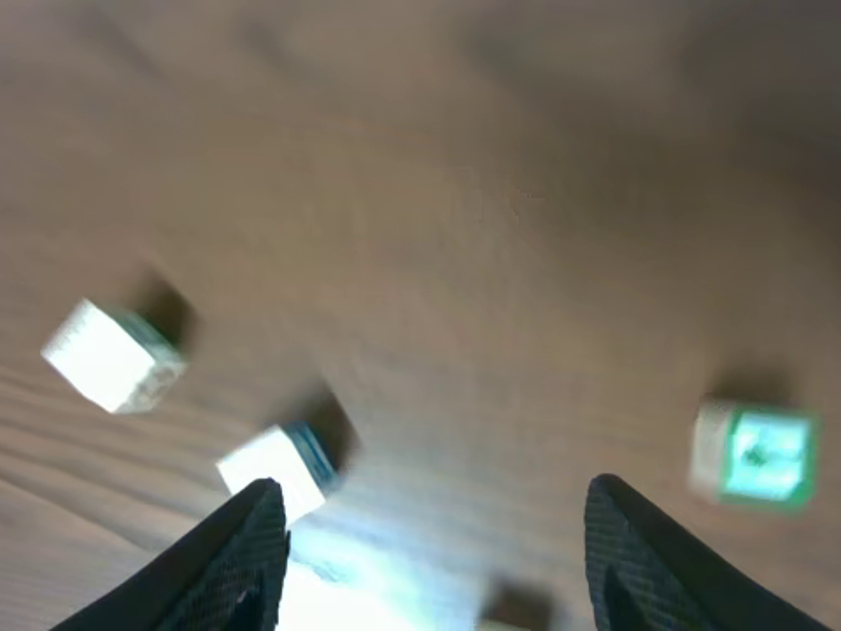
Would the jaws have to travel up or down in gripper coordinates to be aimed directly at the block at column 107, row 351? Down.
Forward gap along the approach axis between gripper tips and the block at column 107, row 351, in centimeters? Approximately 12.9cm.
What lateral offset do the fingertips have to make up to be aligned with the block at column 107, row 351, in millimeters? Left by 130mm.
